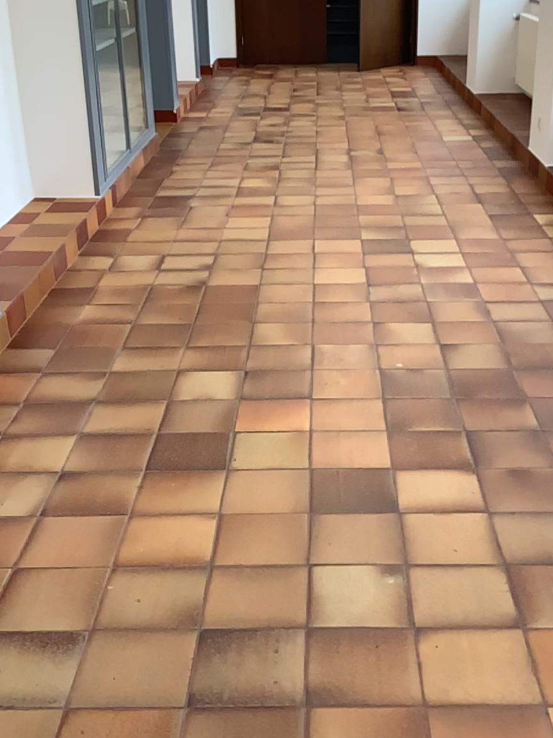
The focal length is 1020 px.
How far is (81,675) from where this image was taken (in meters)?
2.22

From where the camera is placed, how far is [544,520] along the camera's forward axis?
275 centimetres

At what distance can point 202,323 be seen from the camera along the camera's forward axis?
4210 millimetres

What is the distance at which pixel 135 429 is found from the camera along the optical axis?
3.32 meters

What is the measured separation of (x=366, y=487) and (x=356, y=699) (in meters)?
0.89

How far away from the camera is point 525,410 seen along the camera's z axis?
11.1 feet

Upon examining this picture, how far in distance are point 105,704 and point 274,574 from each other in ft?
1.89

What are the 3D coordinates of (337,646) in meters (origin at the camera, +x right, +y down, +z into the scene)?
(0.14, 0.62, 2.29)

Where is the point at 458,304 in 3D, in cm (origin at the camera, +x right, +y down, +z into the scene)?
(78, -28, 435)

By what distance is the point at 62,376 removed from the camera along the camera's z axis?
12.2 ft

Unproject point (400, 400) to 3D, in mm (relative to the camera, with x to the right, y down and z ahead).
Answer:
(423, 107, 3480)

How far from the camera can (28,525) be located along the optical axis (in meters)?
2.79

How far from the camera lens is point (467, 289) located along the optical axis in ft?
14.8

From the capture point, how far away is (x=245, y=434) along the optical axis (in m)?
3.27
